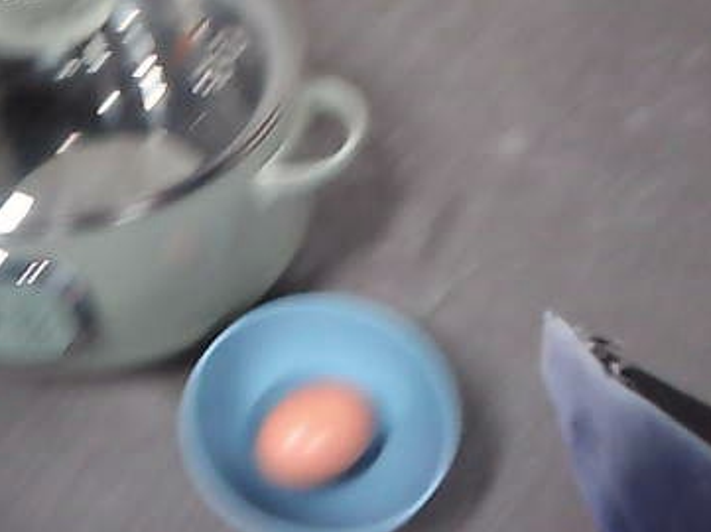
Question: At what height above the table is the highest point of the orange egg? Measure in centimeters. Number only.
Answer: 3.8

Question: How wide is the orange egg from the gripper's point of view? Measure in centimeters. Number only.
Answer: 5.7

